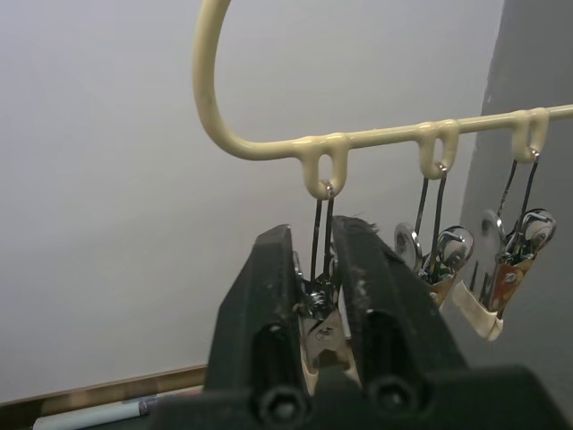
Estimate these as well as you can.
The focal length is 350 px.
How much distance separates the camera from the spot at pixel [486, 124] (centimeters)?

16.2

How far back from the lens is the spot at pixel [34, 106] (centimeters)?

64.8

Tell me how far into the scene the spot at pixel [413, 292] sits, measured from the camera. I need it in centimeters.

7.2

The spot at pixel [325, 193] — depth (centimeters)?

12.4

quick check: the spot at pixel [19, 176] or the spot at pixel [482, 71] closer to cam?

spot at pixel [19, 176]

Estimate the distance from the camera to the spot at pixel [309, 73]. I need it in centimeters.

73.2

